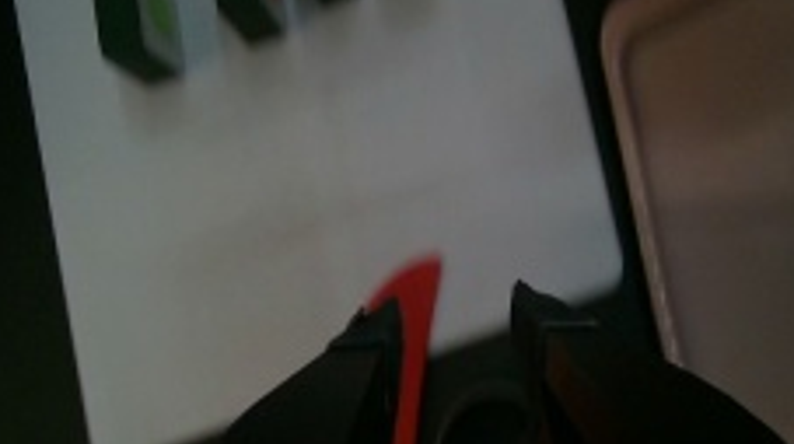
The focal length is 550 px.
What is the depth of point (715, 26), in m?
0.249
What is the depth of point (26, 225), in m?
0.279
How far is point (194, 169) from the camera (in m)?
0.270
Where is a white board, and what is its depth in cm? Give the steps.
Position in the image: (218, 225)
Edge pixels: (39, 140), (573, 49)
Span in pixels = √((573 - 39)² + (140 - 49)²) = 542 px
Physical span ≈ 27.0 cm
Distance from the camera = focal length · physical span / span in pixels = 550 · 27.0 / 542 = 27.4 cm
